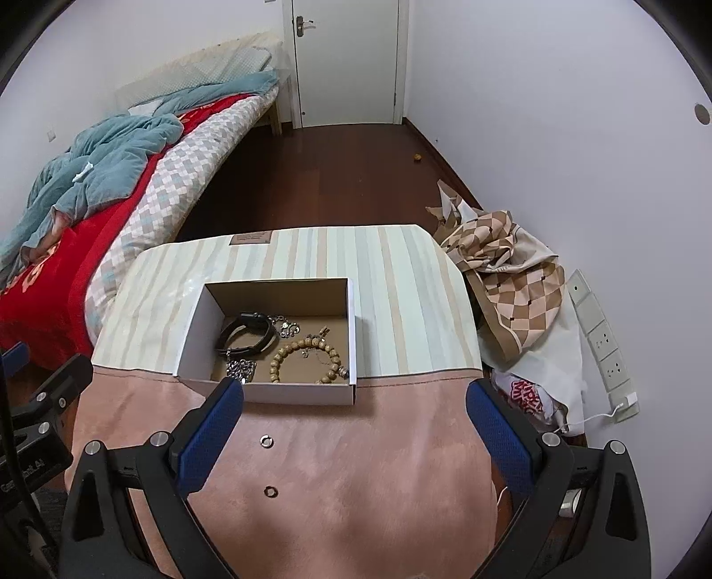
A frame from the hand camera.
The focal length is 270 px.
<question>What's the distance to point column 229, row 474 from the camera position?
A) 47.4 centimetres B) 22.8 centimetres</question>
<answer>B</answer>
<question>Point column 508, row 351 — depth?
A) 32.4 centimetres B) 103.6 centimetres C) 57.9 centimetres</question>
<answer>C</answer>
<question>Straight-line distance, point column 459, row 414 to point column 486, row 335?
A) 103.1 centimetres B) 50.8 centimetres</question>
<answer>B</answer>
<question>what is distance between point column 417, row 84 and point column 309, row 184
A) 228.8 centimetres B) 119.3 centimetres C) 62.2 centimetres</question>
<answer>B</answer>
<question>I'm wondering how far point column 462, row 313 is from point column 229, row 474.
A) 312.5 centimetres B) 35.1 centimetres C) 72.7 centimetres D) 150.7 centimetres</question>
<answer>B</answer>
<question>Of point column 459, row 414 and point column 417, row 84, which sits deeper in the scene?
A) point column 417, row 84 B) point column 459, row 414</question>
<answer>A</answer>
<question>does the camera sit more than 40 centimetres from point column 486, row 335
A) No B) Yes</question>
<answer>B</answer>
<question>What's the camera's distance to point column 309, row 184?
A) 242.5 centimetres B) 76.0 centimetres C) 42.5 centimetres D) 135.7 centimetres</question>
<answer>D</answer>
